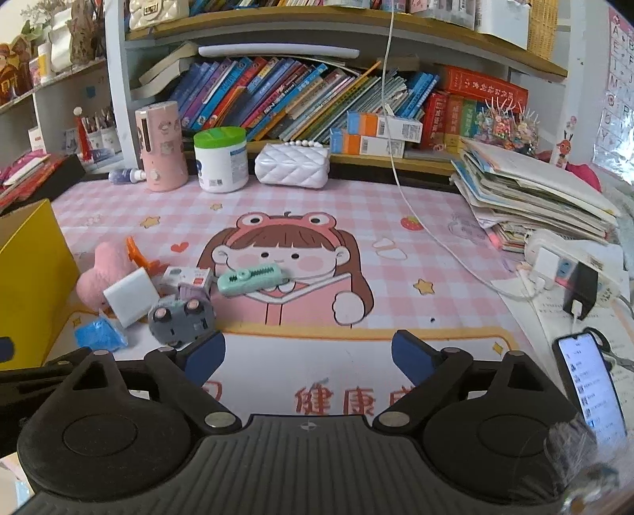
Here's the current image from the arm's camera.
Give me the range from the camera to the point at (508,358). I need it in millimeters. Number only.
75

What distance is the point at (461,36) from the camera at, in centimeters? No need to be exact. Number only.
35

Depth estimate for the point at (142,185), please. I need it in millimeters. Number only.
521

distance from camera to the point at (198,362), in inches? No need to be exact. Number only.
4

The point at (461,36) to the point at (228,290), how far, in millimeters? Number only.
561

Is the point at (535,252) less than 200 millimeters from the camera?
No

